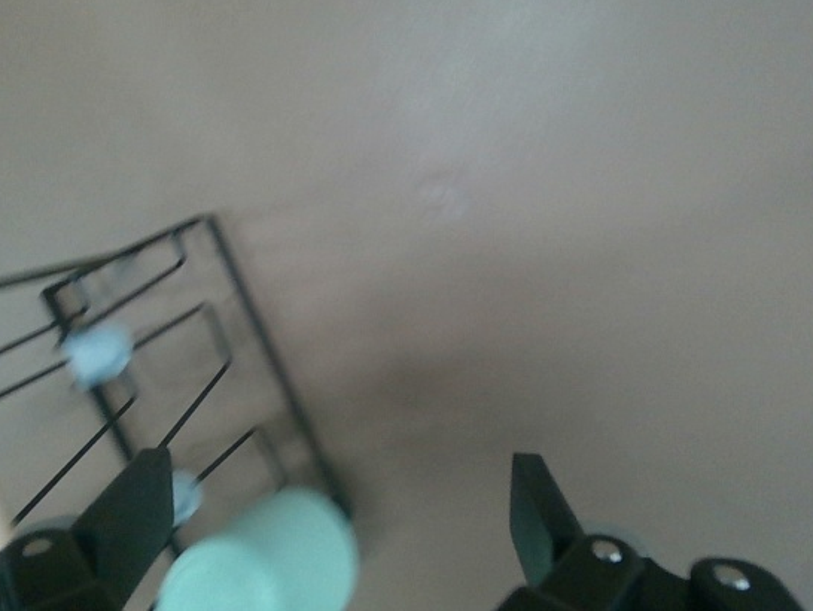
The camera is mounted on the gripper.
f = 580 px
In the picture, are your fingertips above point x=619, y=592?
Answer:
yes
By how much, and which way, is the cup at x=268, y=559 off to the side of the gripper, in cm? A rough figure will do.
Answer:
left 5 cm
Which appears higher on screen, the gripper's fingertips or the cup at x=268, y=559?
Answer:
the gripper's fingertips
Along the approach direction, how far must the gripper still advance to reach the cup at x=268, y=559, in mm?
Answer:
108 mm
